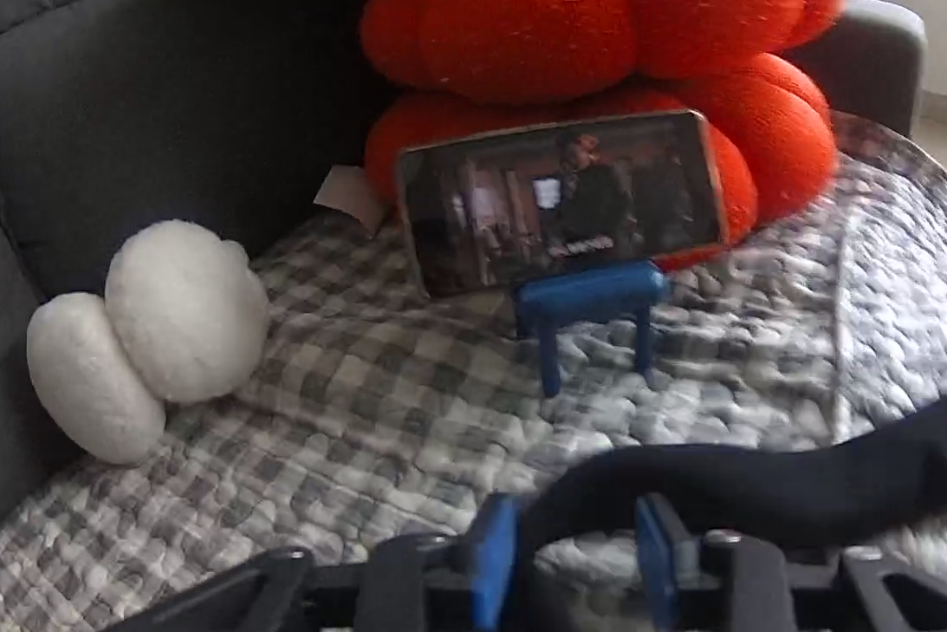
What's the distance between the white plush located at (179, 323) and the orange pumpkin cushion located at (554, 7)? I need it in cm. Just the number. 26.7
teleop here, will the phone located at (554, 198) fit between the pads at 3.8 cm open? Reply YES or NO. NO.
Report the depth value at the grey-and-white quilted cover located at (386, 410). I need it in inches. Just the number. 13.1
